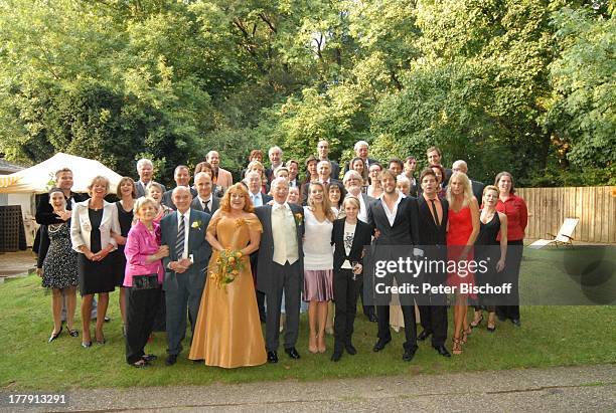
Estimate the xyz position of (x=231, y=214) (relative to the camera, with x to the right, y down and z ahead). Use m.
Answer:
(-0.87, 0.09, 5.93)

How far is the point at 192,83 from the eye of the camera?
24047 millimetres

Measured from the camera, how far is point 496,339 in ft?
22.3

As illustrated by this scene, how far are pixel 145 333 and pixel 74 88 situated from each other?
1605cm

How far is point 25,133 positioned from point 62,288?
53.1 ft

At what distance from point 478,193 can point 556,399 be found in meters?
3.59

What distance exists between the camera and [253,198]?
7340mm

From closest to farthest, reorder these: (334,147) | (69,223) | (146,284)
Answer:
(146,284) → (69,223) → (334,147)

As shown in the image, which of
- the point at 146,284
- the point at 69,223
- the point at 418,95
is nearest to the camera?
the point at 146,284

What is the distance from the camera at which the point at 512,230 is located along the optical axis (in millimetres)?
7250

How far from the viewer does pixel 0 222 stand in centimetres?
1869

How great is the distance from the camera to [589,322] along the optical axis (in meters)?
7.62

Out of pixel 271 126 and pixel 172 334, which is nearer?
pixel 172 334

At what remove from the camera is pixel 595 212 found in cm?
1736

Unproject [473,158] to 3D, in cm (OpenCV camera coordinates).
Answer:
(633, -185, 1998)

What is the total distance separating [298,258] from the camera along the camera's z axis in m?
6.12

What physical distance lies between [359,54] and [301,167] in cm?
730

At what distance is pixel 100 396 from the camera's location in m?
5.20

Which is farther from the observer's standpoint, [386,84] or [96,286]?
[386,84]

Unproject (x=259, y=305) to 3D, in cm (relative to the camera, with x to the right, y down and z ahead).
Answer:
(-65, 132, 693)

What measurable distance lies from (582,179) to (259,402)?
1916 centimetres

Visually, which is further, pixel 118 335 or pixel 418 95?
pixel 418 95

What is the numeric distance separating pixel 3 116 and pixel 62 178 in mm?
16007
